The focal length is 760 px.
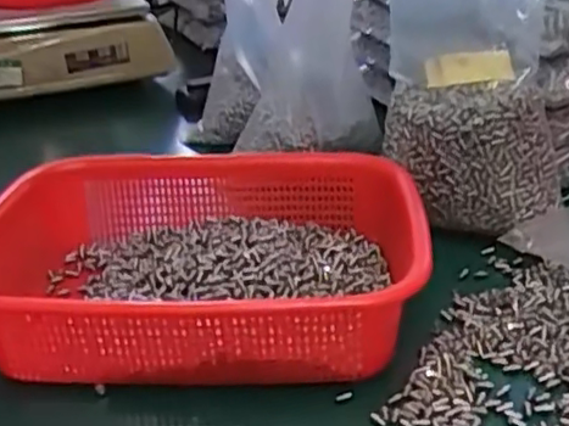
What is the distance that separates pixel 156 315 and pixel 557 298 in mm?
259

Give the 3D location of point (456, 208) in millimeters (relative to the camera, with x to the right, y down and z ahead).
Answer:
(131, -3, 576)

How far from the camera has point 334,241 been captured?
57.1cm

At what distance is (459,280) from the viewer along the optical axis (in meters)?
0.549

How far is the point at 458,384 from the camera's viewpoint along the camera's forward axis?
17.32 inches

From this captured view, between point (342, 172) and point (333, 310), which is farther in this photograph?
point (342, 172)

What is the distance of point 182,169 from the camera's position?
59.5 cm

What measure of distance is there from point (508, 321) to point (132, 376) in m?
0.239

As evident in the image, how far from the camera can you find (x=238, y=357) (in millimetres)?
435

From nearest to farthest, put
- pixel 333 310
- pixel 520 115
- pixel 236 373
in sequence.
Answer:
pixel 333 310
pixel 236 373
pixel 520 115

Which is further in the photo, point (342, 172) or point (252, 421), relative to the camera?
point (342, 172)

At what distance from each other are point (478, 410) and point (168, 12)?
114.3 cm

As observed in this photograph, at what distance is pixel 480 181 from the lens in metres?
0.559

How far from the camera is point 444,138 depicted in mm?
555

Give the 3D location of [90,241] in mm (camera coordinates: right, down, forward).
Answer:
(-158, 23, 620)

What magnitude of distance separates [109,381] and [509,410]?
23.5cm

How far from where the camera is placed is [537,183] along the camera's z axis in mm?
564

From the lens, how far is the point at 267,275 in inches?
19.89

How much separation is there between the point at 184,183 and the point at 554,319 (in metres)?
0.293

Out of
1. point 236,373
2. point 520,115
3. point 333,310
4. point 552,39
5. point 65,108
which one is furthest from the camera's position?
point 65,108

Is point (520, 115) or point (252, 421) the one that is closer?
point (252, 421)

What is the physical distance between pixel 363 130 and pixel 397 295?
0.850ft

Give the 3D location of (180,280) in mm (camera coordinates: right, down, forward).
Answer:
(-71, 46, 518)
